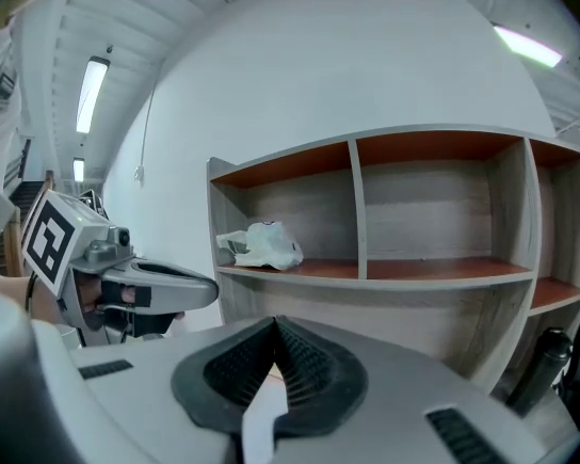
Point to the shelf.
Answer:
(440, 278)

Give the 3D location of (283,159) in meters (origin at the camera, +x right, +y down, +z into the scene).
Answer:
(-0.011, -0.130, 0.276)

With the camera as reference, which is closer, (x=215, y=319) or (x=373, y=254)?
(x=373, y=254)

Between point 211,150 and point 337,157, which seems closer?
point 337,157

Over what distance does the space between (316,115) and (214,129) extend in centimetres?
39.4

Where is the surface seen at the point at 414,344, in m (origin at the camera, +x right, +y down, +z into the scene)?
(0.300, 0.260, 0.284)

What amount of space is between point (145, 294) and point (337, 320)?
1.293ft

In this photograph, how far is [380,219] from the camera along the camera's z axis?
0.319 metres

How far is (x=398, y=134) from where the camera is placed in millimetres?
190

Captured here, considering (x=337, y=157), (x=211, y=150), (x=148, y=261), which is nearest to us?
(x=148, y=261)

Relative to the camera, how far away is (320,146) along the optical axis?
0.772 feet

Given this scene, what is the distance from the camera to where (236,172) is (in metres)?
0.315

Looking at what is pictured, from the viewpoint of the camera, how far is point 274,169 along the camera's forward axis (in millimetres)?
321

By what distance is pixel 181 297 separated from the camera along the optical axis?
0.121 meters

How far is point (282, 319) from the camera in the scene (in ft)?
0.331

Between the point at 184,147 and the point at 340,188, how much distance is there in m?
0.707

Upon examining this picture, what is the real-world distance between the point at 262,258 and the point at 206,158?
0.498 meters

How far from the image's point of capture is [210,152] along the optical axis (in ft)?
1.743
